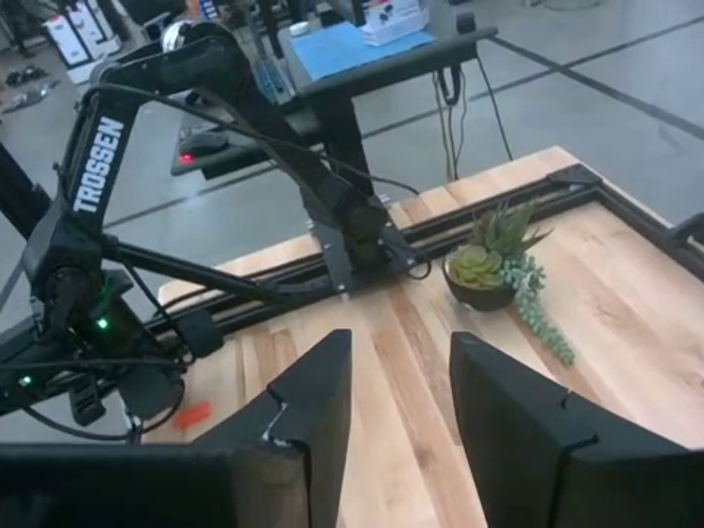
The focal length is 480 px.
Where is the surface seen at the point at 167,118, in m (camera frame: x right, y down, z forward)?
(-1.660, -1.317, 4.300)

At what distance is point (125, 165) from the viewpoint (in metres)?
3.754

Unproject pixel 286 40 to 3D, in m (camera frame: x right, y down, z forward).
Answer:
(-0.185, -0.635, 1.352)

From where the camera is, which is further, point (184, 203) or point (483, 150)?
point (184, 203)

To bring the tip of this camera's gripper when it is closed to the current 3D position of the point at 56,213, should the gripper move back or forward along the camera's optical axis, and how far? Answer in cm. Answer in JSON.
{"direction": "forward", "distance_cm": 33.5}

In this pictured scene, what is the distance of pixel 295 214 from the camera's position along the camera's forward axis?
253.6 centimetres

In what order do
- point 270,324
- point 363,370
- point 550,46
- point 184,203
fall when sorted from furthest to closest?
point 550,46, point 184,203, point 270,324, point 363,370

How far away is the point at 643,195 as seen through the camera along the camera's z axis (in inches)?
81.15

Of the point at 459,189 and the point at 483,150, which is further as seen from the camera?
the point at 483,150

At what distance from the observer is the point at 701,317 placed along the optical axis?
536 millimetres

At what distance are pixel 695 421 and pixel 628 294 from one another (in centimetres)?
17.7

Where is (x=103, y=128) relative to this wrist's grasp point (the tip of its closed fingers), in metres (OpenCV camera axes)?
(-0.237, -0.143, 0.323)

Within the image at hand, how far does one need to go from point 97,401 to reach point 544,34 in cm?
413.7

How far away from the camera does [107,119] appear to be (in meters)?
0.432

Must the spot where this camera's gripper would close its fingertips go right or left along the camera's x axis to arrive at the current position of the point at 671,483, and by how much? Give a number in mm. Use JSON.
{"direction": "right", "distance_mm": 17}

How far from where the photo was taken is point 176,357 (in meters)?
0.577

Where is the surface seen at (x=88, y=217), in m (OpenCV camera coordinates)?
(-0.248, -0.044, 0.449)

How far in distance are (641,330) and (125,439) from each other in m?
0.652

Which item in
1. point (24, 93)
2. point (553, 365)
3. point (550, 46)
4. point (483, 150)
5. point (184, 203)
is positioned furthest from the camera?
point (24, 93)

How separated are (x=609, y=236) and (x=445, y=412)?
36.0 cm

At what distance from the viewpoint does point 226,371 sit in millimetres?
658

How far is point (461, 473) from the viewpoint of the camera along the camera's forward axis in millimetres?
474

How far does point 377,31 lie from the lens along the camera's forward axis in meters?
1.088

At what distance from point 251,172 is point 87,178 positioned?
2.689 m

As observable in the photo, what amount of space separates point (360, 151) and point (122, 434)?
78.8 centimetres

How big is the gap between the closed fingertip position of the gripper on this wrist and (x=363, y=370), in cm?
50.6

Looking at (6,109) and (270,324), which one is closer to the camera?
(270,324)
